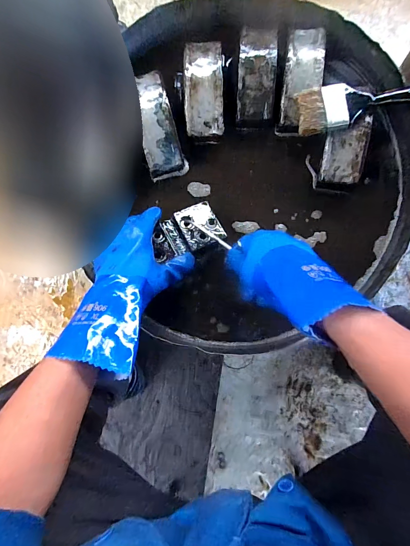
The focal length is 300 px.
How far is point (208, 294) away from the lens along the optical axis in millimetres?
515

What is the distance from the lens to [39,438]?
29.8 cm

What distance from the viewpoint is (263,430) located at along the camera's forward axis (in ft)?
2.64

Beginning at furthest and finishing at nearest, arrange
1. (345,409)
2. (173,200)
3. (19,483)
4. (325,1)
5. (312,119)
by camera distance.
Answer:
1. (325,1)
2. (345,409)
3. (173,200)
4. (312,119)
5. (19,483)

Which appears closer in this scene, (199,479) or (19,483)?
(19,483)

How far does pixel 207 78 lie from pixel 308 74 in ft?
0.52

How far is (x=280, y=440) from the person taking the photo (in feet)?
2.65

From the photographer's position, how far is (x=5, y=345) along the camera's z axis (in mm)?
899

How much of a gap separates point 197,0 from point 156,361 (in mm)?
799

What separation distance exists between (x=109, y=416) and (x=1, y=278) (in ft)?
1.77

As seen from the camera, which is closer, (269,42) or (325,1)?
(269,42)

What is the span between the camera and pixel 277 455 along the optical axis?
804 mm

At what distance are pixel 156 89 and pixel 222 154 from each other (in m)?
0.15

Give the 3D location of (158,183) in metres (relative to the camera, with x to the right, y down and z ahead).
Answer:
(-0.083, -0.159, 0.529)

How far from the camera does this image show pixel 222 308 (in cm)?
51.0

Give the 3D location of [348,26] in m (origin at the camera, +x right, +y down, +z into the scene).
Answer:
(0.227, -0.391, 0.471)

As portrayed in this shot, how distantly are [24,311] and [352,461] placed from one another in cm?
91.7

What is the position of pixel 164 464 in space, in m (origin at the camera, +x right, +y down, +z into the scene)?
(-0.112, 0.529, 0.822)

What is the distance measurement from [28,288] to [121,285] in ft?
2.30

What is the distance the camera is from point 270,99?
484 millimetres

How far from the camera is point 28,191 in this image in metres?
0.96

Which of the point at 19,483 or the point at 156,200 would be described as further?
the point at 156,200

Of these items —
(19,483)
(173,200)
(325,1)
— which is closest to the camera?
(19,483)
